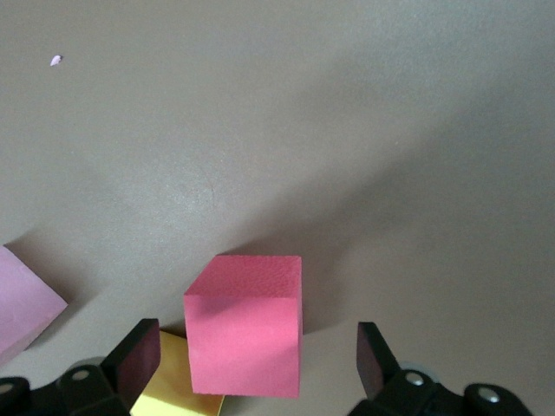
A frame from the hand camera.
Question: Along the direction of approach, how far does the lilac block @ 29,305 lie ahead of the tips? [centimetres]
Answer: The fingertips would draw even with the lilac block @ 29,305 after a forward move of 5.8 centimetres.

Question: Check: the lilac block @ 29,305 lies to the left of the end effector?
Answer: Yes.

